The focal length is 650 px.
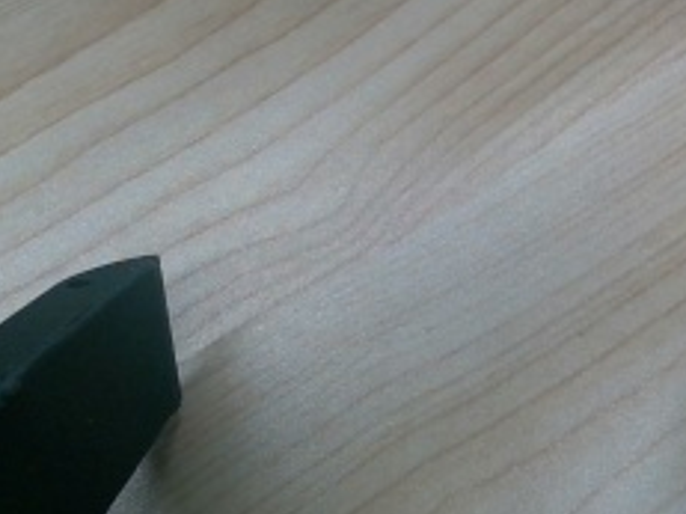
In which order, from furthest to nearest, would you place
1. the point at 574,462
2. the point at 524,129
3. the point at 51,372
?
1. the point at 524,129
2. the point at 574,462
3. the point at 51,372

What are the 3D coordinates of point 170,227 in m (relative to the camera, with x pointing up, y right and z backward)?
(0.006, -0.037, -0.150)

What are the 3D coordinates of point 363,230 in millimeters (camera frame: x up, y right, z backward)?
(6, 5, -144)

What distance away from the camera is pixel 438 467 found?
0.397ft

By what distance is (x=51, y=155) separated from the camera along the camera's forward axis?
6.35 inches

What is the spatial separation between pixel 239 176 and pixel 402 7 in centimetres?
6.3

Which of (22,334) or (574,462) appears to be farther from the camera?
(574,462)

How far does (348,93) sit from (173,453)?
0.091 meters

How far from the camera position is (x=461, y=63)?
161 millimetres

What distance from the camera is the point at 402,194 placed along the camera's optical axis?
14.7 centimetres

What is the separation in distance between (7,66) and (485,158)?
0.121m

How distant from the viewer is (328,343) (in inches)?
5.29

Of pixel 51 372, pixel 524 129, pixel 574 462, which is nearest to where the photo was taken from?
pixel 51 372

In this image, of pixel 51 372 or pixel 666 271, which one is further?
pixel 666 271

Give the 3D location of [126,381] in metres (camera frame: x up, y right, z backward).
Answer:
(-0.016, -0.027, -0.086)

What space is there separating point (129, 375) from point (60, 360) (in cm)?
1.5

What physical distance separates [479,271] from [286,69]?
0.071 metres

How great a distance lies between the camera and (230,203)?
0.495ft

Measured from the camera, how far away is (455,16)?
16.7 cm

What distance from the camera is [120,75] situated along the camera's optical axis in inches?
6.67

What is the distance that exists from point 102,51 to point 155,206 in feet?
0.161

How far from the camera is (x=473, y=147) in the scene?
0.492 ft

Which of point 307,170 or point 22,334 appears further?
point 307,170
